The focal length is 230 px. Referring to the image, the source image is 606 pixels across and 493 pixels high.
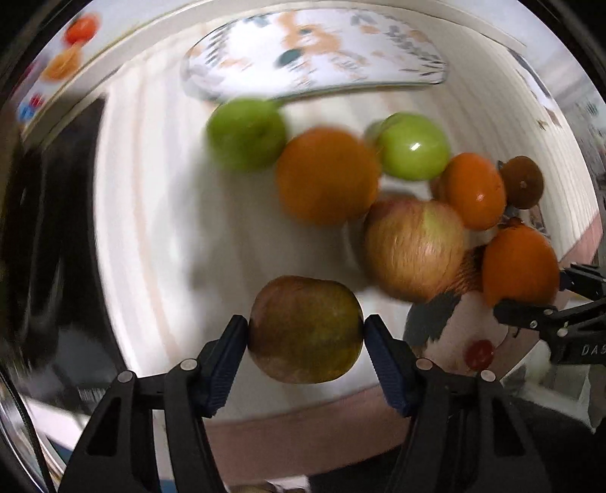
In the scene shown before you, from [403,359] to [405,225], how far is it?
2.63 inches

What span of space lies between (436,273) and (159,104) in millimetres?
283

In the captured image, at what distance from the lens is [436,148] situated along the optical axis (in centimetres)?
12.6

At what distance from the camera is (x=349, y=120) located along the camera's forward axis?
0.561 feet

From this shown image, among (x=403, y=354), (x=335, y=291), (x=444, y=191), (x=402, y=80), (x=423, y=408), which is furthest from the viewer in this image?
(x=402, y=80)

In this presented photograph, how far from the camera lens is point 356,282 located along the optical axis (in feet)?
0.536

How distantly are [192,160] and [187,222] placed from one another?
53 mm

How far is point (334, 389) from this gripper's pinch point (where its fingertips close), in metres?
0.077

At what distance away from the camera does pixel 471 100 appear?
0.181 m

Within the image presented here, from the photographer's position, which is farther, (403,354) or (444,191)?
(444,191)

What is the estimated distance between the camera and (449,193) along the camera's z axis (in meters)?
0.138

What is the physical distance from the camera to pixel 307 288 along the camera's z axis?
108 mm

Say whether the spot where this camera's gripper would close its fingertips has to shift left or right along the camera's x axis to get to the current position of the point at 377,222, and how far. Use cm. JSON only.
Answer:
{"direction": "right", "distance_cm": 4.0}

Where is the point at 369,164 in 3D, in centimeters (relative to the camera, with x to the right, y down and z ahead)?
(3.8, -5.5, 12.6)

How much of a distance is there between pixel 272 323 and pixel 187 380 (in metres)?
0.047

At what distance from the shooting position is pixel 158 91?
16.7 centimetres

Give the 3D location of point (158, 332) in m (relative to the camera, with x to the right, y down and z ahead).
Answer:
(-0.119, 0.061, 0.156)

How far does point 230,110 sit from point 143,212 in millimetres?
113

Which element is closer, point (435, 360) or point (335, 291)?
point (335, 291)

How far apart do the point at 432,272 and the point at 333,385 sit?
0.112 metres

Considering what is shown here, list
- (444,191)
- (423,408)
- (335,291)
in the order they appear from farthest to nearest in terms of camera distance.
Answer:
(444,191) → (335,291) → (423,408)

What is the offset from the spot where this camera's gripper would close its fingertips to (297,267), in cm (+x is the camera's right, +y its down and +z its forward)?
(-0.5, -2.8, 3.2)

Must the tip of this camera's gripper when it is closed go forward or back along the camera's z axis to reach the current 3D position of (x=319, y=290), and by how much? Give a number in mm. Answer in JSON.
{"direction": "back", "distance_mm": 23}

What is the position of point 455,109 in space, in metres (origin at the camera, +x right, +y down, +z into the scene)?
(0.168, -0.164, 0.178)

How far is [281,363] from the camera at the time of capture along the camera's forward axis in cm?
9.9

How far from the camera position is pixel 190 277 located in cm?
15.9

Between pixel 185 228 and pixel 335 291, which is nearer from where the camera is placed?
pixel 335 291
